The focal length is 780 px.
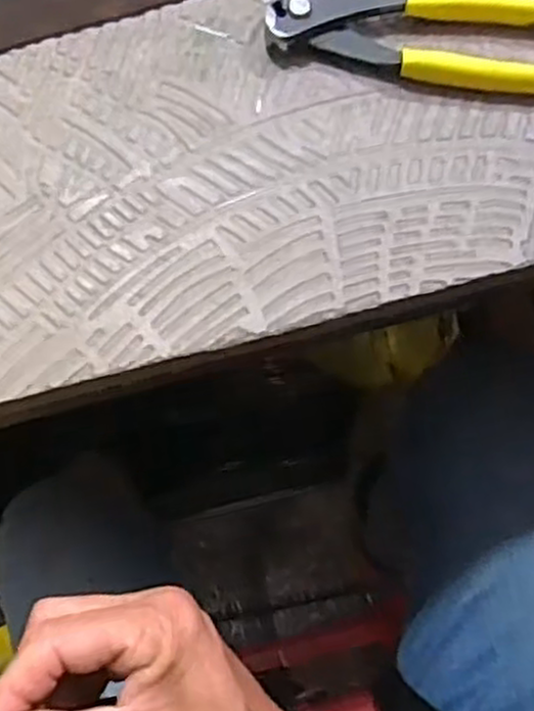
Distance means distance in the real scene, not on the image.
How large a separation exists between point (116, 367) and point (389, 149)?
0.153 meters

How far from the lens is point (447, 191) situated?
1.132 feet

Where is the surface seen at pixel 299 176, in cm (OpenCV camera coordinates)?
(1.3, -7.8, 34.6)

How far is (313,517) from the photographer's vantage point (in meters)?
1.088

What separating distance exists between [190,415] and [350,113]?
77.2 cm

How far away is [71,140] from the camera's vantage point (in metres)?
0.353

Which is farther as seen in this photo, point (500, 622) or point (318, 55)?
point (500, 622)

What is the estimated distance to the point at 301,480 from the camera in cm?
109.6

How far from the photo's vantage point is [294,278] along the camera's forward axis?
1.083ft

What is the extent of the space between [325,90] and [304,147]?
0.031 m

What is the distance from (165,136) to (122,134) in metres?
0.020

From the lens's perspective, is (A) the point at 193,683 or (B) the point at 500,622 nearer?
(A) the point at 193,683

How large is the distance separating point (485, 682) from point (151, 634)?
0.302 meters

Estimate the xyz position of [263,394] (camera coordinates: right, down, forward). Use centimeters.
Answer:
(-0.7, 5.7, 112.0)

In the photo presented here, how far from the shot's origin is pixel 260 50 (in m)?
0.368

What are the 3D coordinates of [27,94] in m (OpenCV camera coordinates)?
(-0.111, -0.120, 0.360)

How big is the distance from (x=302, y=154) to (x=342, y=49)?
0.052 metres

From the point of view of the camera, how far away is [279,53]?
1.207ft

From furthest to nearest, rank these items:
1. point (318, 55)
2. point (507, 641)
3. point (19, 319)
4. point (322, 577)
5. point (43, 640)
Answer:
point (322, 577) → point (507, 641) → point (318, 55) → point (19, 319) → point (43, 640)

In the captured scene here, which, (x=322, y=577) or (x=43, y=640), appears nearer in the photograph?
(x=43, y=640)

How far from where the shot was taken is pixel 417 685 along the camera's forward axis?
500 millimetres

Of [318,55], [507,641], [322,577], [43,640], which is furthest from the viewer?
[322,577]

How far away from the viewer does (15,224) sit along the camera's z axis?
1.112 ft
